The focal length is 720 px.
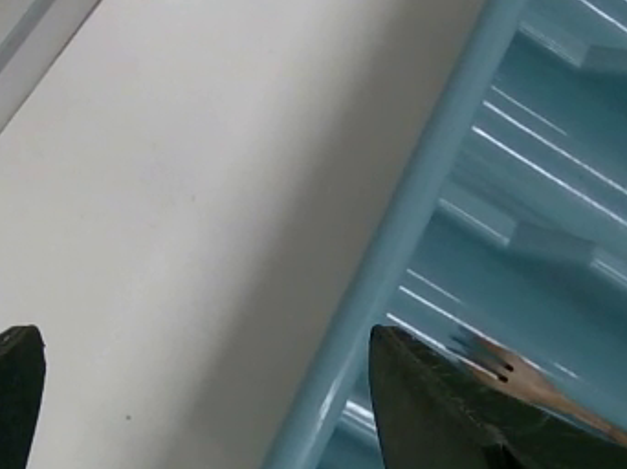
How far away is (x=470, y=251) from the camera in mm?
383

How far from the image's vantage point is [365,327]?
302mm

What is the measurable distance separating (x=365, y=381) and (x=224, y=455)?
0.280 ft

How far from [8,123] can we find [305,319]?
0.188 metres

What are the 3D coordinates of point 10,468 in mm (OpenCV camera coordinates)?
(-55, 42, 122)

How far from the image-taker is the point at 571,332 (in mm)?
404

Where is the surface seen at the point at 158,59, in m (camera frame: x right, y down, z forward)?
(-0.086, -0.097, 0.394)

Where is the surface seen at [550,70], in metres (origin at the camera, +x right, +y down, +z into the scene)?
(0.133, -0.093, 0.427)

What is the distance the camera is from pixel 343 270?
0.402m

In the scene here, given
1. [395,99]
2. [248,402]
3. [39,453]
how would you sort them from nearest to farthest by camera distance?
[39,453], [248,402], [395,99]

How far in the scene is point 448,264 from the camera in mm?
389

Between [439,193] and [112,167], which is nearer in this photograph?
[439,193]

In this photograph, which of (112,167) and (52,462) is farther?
(112,167)

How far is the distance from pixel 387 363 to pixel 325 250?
27.1cm

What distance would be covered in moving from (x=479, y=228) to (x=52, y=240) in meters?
0.217

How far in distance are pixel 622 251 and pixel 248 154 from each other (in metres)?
0.237

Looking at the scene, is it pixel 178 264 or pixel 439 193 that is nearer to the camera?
pixel 439 193

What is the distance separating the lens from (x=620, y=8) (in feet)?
1.607

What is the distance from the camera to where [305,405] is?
0.289 meters

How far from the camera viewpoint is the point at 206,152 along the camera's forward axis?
1.283 ft

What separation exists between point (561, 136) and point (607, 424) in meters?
0.168

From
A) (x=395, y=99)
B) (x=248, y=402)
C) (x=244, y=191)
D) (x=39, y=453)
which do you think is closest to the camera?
(x=39, y=453)

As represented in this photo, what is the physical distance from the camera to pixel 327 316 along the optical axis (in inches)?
15.45
